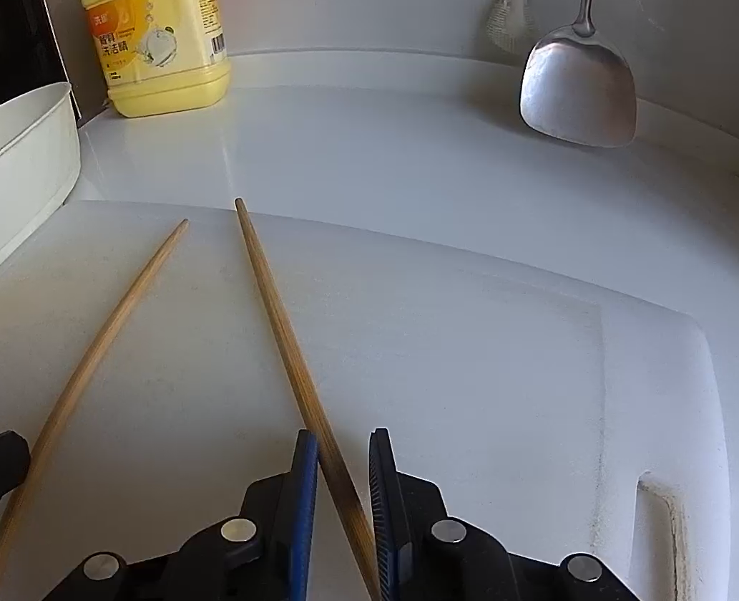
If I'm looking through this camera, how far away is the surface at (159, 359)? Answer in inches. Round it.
~6 in

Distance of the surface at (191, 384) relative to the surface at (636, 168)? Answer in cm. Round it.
~34 cm

